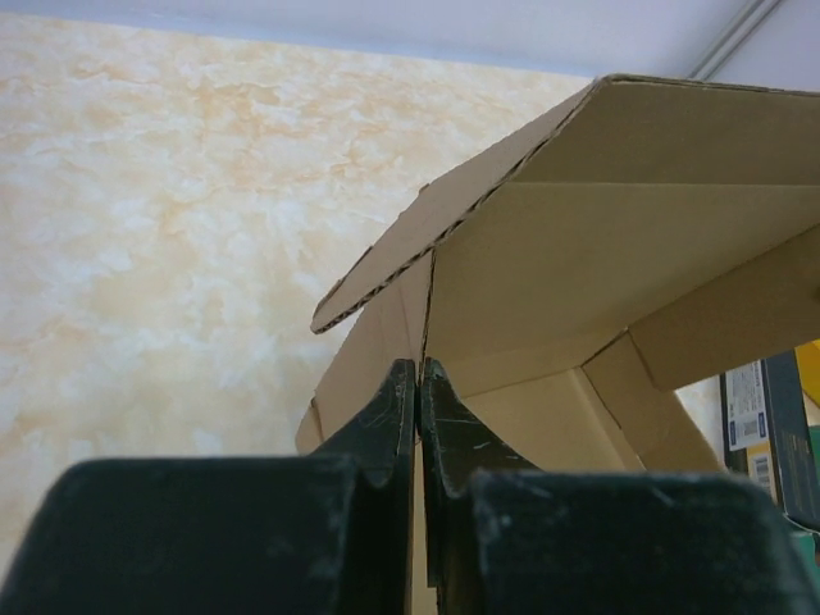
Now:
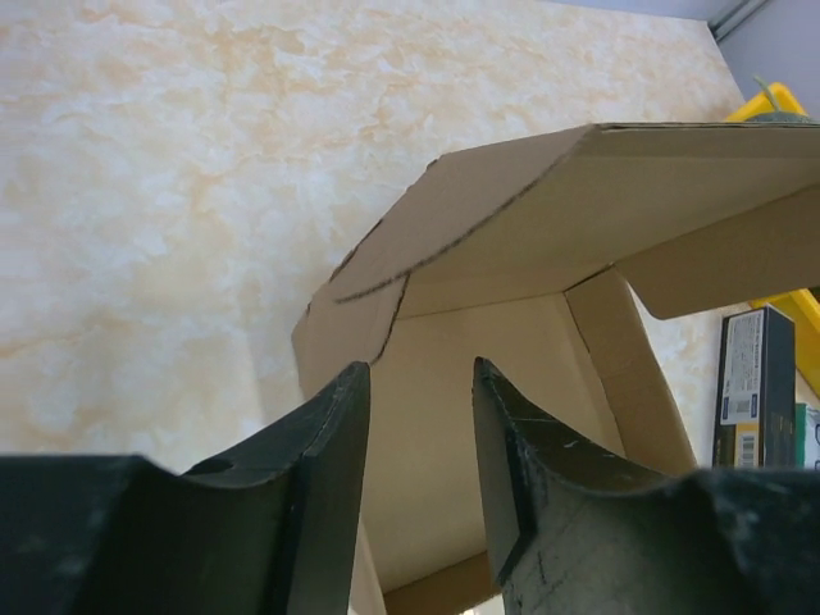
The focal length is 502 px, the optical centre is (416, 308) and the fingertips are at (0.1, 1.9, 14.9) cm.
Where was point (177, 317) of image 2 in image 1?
[135, 327]
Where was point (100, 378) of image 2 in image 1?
[47, 384]
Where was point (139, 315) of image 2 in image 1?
[95, 324]
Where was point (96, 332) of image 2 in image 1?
[50, 339]
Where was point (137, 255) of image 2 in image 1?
[101, 270]
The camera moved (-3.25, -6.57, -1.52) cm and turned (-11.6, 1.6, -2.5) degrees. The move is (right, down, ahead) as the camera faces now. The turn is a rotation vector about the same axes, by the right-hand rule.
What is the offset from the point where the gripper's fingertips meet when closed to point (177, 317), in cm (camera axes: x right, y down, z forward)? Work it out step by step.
Same point in image 1: (135, 327)
Lens distortion: small
Corrected for the turn = (135, 327) rotated by (11.6, -1.6, 2.5) degrees = (113, 211)
Disparity in y = 211 - 317 = -106 px
Pixels from centre = 211 - 308 = -97 px
Depth = (focal length · move down - pixels from centre · move ahead) / disparity = (502 · (-6.57) - (-97) · (-1.52)) / (-106) = (-3298.14 - 147.44) / (-106) = -3445.58 / (-106) = 32.5 cm
Right of the camera = (x - centre x) · depth / focal length = (177 - 416) · 32.5 / 502 = -15.5 cm
Down from the camera = (y - centre y) · depth / focal length = (317 - 308) · 32.5 / 502 = 0.6 cm
From the fingertips = (right, down, depth) - fingertips = (-15.5, 0.6, 32.5) - (0.1, 1.9, 14.9) = (-15.6, -1.3, 17.6) cm
Is that point where the fingertips would close? no
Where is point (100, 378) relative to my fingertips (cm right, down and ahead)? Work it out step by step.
Same point in image 1: (47, 384)
Lens distortion: small
Corrected for the turn = (47, 384) rotated by (11.6, -1.6, 2.5) degrees = (27, 266)
Disparity in y = 266 - 378 = -112 px
Pixels from centre = 266 - 308 = -42 px
Depth = (focal length · move down - pixels from centre · move ahead) / disparity = (502 · (-6.57) - (-42) · (-1.52)) / (-112) = (-3298.14 - 63.84) / (-112) = -3361.98 / (-112) = 30.0 cm
Right of the camera ≈ -19.1 cm
Down from the camera ≈ 4.2 cm
From the fingertips = (right, down, depth) - fingertips = (-19.1, 4.2, 30.0) - (0.1, 1.9, 14.9) = (-19.2, 2.3, 15.1) cm
Is that point where the fingertips would close? no
